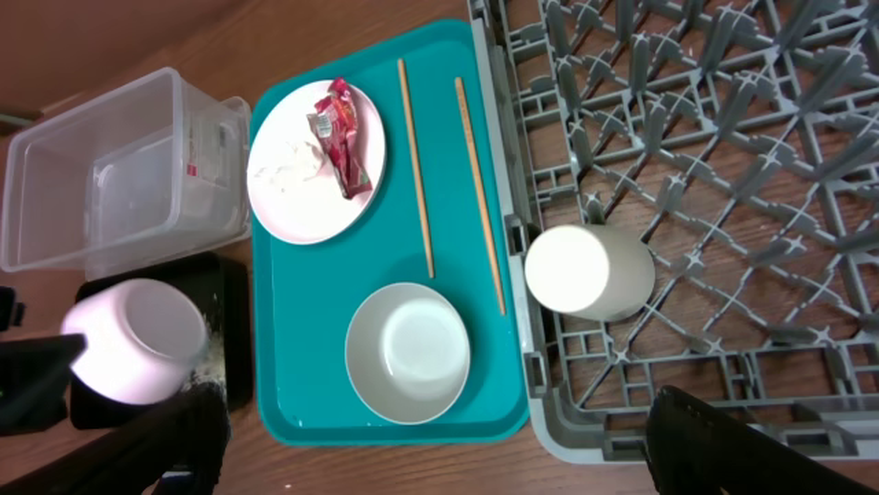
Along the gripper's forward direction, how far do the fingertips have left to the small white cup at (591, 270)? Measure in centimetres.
It's 17 centimetres.

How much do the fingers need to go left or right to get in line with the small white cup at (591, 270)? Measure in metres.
Something like 0.10 metres right.

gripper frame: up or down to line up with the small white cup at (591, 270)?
Move the gripper down.

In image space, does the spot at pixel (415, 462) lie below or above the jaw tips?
The spot at pixel (415, 462) appears below the jaw tips in the image.

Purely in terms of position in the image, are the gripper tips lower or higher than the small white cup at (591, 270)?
In the image, the gripper tips appear lower than the small white cup at (591, 270).

